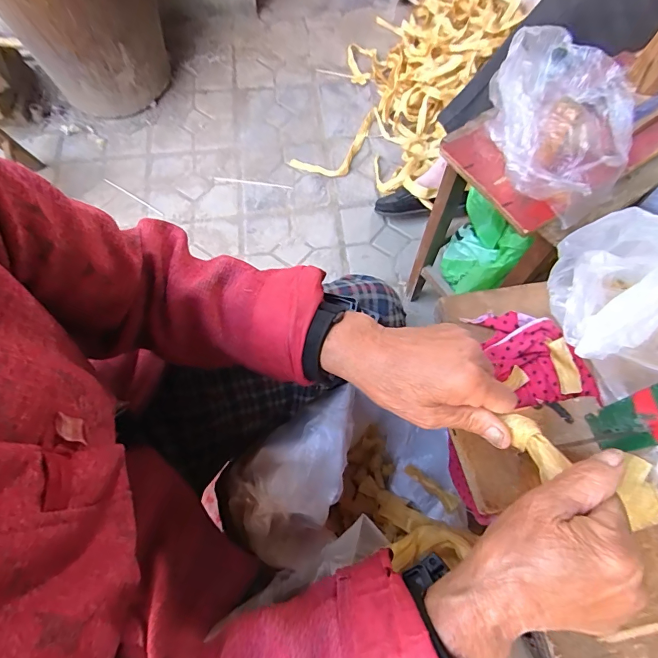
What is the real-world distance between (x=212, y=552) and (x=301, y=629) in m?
0.171

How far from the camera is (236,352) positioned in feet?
1.046

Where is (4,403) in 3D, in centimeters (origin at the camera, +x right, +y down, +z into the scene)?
(-15.9, 3.7, 19.4)

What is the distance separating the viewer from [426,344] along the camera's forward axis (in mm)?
274

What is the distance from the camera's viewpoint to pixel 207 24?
50.41 inches

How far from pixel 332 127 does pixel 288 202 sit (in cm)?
31.0

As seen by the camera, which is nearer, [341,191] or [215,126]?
[341,191]

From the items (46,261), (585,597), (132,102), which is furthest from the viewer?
(132,102)

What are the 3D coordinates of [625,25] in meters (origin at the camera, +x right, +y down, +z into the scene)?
(0.569, -0.578, 0.782)

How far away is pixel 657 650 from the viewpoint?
28.4 cm

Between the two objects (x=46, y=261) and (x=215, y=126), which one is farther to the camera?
(x=215, y=126)

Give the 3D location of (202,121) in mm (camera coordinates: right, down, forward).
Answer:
(-369, -603, 1196)

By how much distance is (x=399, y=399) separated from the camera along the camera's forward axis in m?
0.269

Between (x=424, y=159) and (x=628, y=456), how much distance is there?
0.946m

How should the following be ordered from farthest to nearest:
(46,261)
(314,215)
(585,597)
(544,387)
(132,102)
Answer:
(132,102)
(314,215)
(544,387)
(46,261)
(585,597)

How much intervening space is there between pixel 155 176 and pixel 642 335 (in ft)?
3.890

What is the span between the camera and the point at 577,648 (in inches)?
11.21

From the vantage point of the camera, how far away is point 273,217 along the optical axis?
1049 mm

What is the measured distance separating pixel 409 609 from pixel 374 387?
0.435 ft

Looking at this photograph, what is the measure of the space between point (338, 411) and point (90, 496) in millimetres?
244

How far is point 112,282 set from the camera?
0.952 ft

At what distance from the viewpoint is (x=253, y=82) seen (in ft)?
4.164

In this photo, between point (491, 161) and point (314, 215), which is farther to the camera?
point (314, 215)
